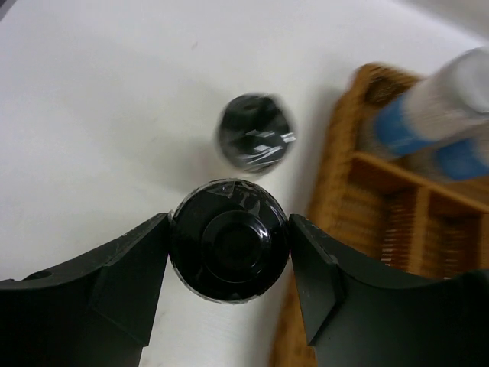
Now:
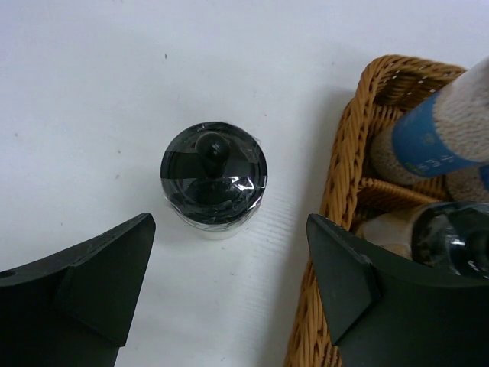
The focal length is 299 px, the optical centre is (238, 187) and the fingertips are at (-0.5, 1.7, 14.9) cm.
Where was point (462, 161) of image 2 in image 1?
[424, 142]
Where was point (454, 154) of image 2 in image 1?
[419, 136]
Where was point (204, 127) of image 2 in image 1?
[249, 96]
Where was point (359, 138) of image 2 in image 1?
[350, 122]
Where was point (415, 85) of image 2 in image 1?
[390, 88]
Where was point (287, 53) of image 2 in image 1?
[292, 55]
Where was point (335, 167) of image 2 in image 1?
[329, 145]
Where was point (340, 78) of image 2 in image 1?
[333, 78]
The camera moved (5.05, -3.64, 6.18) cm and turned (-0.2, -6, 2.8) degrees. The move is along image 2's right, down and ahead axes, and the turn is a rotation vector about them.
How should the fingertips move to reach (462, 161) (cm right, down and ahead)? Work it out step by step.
Match in image 1: (424, 142)
Lens distortion: small
Without the rotation = (424, 142) rotated by (0.2, 6, -2.8) degrees = (468, 127)
Disparity in y = 127 - 161 = -34 px
Pixels from centre = 127 - 187 = -60 px
Depth = (focal length × move down - pixels from centre × move ahead) / disparity = (299 × (-3.64) - (-60) × 6.18) / (-34) = (-1088.36 - (-370.8)) / (-34) = -717.56 / (-34) = 21.1 cm
Right of the camera ≈ 16.0 cm
Down from the camera ≈ -1.9 cm
From the fingertips = (right, down, depth) - fingertips = (16.0, -1.9, 21.1) - (-0.5, 1.7, 14.9) = (16.5, -3.6, 6.2) cm
If I closed now, would that point be between the fingertips? no
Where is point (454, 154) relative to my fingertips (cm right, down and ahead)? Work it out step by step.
Match in image 1: (419, 136)
Lens distortion: small
Without the rotation = (419, 136) rotated by (0.2, 6, -2.8) degrees = (462, 121)
Disparity in y = 121 - 154 = -33 px
Pixels from centre = 121 - 187 = -66 px
Depth = (focal length × move down - pixels from centre × move ahead) / disparity = (299 × (-3.64) - (-66) × 6.18) / (-33) = (-1088.36 - (-407.88)) / (-33) = -680.48 / (-33) = 20.6 cm
Right of the camera ≈ 15.1 cm
Down from the camera ≈ -2.4 cm
From the fingertips = (right, down, depth) - fingertips = (15.1, -2.4, 20.6) - (-0.5, 1.7, 14.9) = (15.6, -4.1, 5.7) cm
If I closed now, would that point be between the fingertips? no
